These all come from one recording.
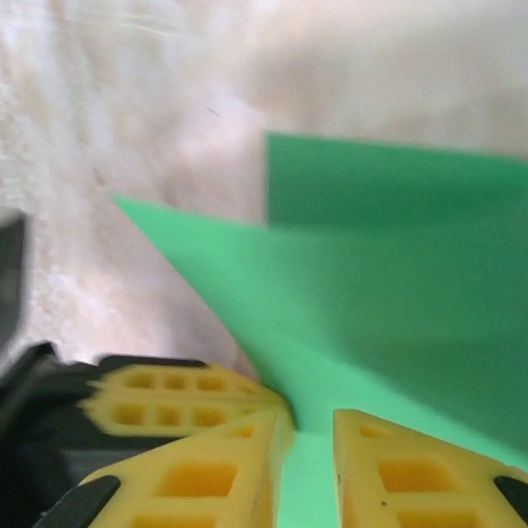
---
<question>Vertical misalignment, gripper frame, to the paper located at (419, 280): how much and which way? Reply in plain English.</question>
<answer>You need 0.9 in up.</answer>
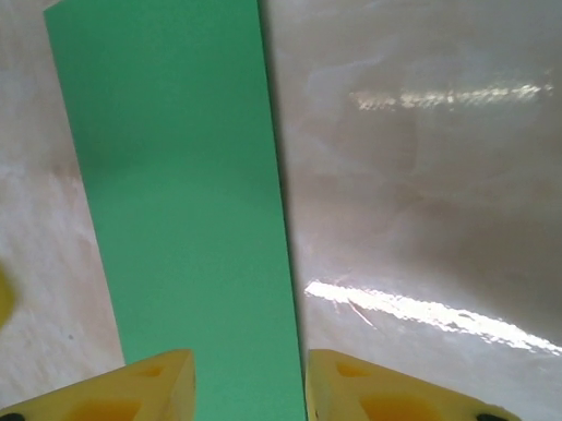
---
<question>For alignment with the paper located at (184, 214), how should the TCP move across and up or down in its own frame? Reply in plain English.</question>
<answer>About 0.9 in to the left and 0.0 in up.</answer>
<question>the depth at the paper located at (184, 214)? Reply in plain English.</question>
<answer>Depth: 6.3 in.</answer>
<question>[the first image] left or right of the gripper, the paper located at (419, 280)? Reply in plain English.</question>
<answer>The paper located at (419, 280)? right.</answer>
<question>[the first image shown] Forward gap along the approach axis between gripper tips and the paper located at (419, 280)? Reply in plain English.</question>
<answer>1.0 in.</answer>
